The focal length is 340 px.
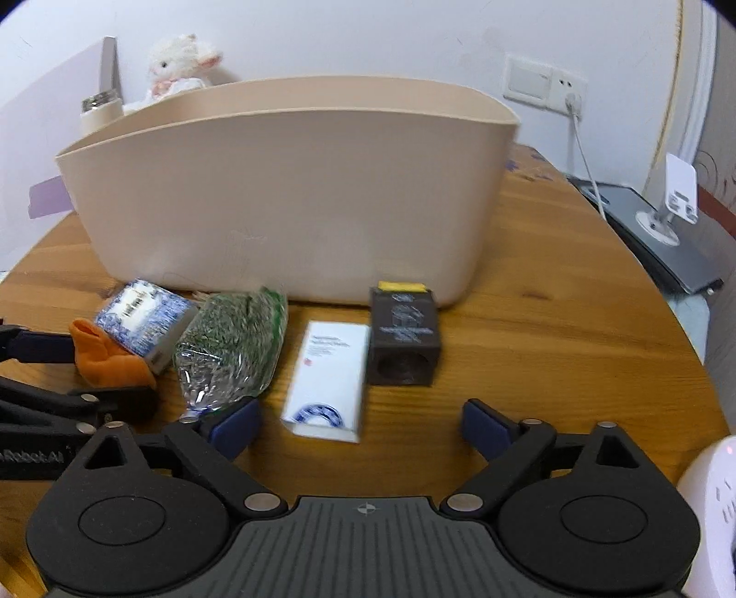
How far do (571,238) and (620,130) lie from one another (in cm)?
49.5

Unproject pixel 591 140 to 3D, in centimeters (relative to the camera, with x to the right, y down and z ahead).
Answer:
(46.9, -37.7, 51.8)

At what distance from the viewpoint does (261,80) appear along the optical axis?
266 millimetres

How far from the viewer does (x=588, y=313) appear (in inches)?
8.50

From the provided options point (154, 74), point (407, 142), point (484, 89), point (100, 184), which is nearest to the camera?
point (407, 142)

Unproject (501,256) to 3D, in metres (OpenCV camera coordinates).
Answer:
(0.111, -0.054, 0.260)

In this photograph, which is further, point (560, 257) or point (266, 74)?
point (266, 74)

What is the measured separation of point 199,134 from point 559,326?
0.776 ft

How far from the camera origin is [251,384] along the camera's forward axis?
15.0cm

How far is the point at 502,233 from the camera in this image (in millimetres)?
287

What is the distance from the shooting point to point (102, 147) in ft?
0.412

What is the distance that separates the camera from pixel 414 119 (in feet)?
0.380

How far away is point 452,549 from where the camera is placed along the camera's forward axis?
0.045 m

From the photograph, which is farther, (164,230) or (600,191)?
(600,191)

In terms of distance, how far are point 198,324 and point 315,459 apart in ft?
0.291

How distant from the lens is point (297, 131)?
0.400ft

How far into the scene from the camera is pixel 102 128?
185 mm

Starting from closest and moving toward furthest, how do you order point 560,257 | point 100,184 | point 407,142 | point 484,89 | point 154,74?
1. point 407,142
2. point 100,184
3. point 560,257
4. point 154,74
5. point 484,89

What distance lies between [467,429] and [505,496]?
77mm

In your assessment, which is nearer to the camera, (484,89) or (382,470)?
(382,470)

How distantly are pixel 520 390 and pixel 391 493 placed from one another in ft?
0.295

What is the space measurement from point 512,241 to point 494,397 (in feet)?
0.558

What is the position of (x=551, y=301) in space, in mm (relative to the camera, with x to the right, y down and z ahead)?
(137, -16, 225)
